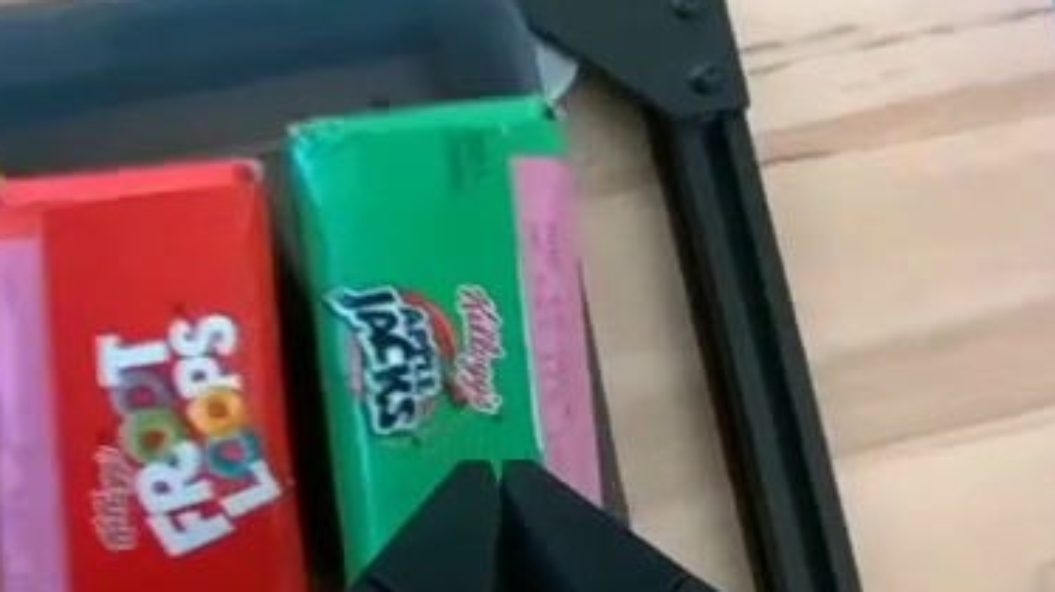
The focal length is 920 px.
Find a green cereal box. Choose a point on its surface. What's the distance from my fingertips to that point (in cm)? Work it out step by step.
Where the fingertips would meet: pixel (518, 507), depth ≈ 10.9 cm
Green cereal box: pixel (430, 184), depth ≈ 13.0 cm
Forward = object depth - fingertip depth = 13.0 - 10.9 = 2.1 cm
Right of the fingertips ≈ -1.0 cm
Down from the fingertips ≈ -4.2 cm
Total distance = sqrt(forward^2 + right^2 + down^2) = sqrt(2.1^2 + (-1.0)^2 + (-4.2)^2) = 4.8 cm
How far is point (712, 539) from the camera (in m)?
0.25
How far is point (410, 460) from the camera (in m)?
0.12
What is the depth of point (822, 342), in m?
0.26
